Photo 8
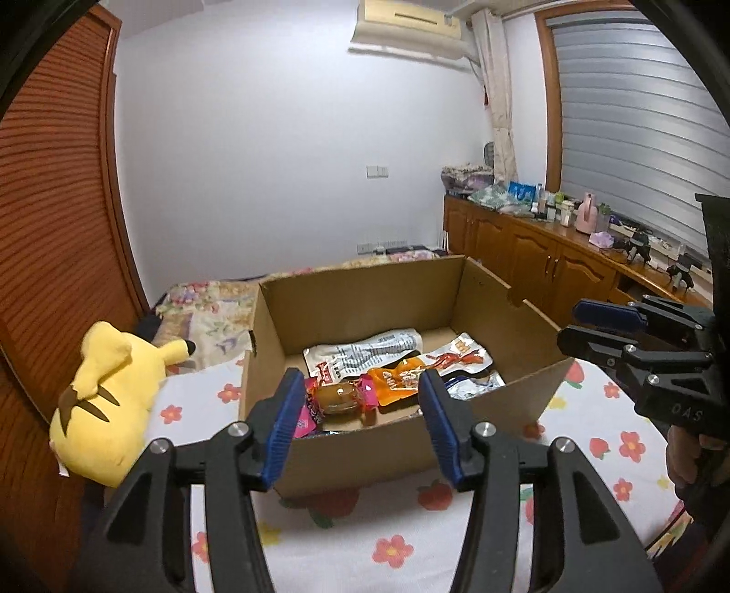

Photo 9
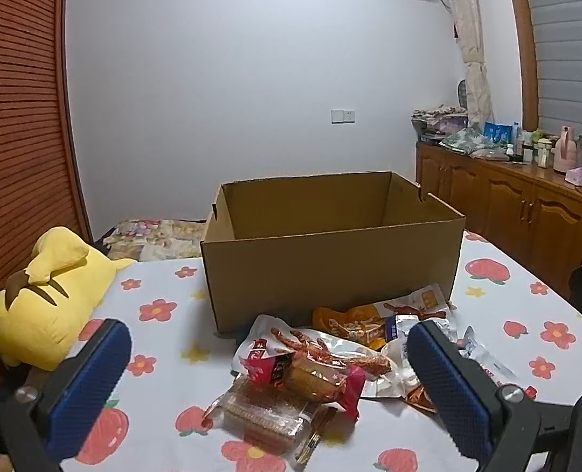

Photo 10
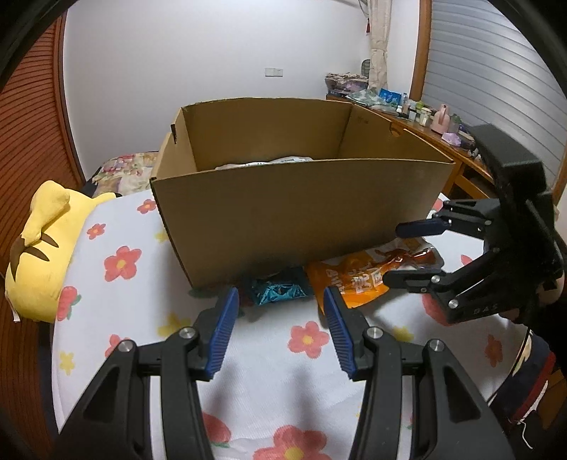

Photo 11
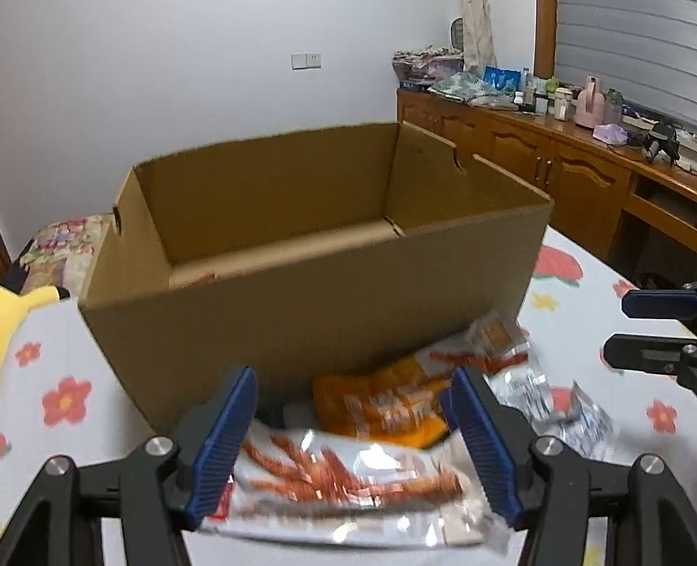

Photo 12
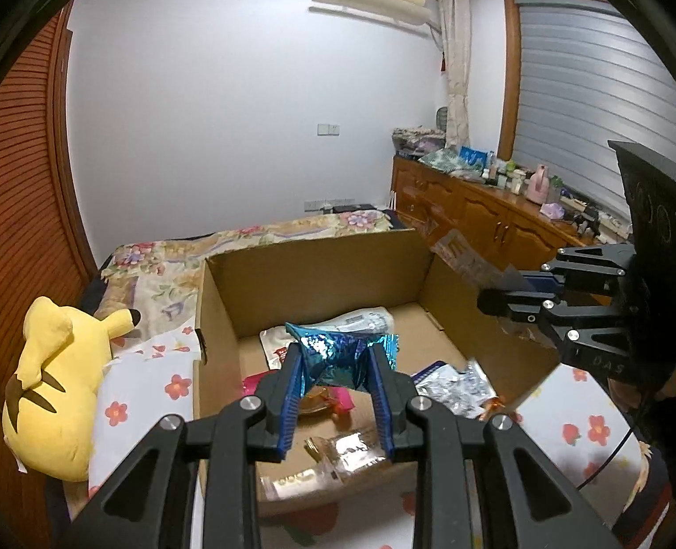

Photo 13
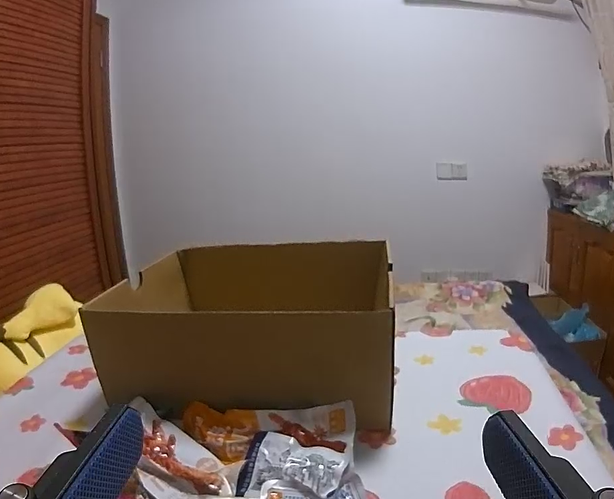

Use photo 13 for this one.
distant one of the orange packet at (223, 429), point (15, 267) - Point (15, 267)
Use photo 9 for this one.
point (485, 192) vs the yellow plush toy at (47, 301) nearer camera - The yellow plush toy at (47, 301)
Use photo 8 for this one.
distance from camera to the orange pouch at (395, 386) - 32.8 cm
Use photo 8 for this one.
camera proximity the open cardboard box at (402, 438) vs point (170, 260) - The open cardboard box at (402, 438)
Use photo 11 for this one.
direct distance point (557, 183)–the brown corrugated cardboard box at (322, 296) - 138.0 cm
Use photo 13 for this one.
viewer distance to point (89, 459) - 7.2 cm
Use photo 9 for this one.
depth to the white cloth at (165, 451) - 21.6 cm
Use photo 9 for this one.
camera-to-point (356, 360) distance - 29.6 cm
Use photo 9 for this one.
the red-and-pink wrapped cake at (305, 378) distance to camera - 24.6 cm
